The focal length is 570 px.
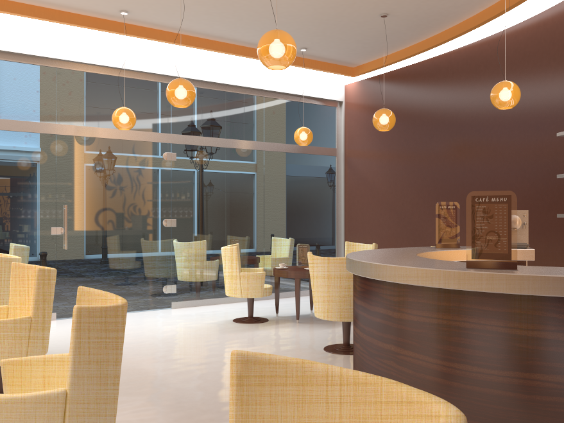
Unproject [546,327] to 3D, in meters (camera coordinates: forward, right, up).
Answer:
(2.70, 1.28, -0.56)

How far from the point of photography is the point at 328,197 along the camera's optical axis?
10.3 m

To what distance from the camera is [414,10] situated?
720 cm

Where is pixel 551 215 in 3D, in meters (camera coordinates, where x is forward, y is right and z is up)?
(6.48, 3.11, -0.05)

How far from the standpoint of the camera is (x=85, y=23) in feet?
24.5

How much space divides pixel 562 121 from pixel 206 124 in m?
5.09

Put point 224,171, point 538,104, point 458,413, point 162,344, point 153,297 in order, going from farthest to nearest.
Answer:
1. point 224,171
2. point 153,297
3. point 538,104
4. point 162,344
5. point 458,413

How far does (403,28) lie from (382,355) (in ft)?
18.8

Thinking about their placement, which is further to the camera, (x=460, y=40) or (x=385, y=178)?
(x=385, y=178)

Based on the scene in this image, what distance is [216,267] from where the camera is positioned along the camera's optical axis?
904 cm

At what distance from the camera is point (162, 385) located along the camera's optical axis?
4.68 m

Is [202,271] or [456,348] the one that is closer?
[456,348]

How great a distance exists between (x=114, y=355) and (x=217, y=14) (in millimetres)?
5807

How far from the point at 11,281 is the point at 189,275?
4.26 m

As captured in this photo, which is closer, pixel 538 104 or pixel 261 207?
pixel 538 104

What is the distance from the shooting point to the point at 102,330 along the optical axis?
243 centimetres

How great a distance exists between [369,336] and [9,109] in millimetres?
5984

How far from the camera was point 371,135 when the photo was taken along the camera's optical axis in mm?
9793

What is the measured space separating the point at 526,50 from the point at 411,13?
1.50m

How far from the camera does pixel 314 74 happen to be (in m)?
9.93

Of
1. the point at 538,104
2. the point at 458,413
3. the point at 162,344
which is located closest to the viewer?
the point at 458,413

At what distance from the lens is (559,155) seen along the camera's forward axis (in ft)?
20.9

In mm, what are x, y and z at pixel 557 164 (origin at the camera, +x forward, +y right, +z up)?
(6392, 3128, 540)
